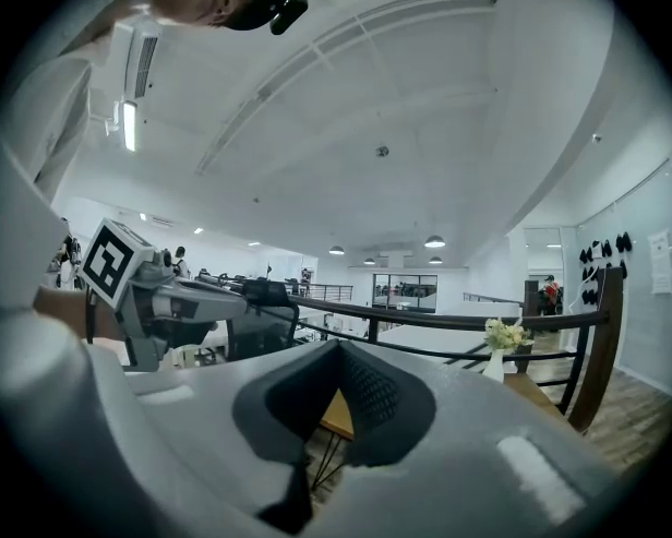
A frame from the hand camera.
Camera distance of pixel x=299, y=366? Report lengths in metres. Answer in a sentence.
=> Seen from the camera, pixel x=299, y=366 lies at a depth of 0.072 m.
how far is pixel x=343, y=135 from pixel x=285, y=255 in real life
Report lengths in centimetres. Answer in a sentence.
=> As the crow flies, pixel x=285, y=255 to pixel x=343, y=135 is 469.8 cm.
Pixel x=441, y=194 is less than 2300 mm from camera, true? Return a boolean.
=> false
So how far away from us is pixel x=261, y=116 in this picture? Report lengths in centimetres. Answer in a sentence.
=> Seen from the camera, pixel x=261, y=116 lies at a depth of 182.3 cm.
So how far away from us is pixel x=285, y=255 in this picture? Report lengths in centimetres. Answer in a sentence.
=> Seen from the camera, pixel x=285, y=255 lies at a depth of 610.4 cm.
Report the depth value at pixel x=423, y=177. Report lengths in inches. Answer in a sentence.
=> The estimated depth of pixel x=423, y=177 from the camera is 110.6 in.
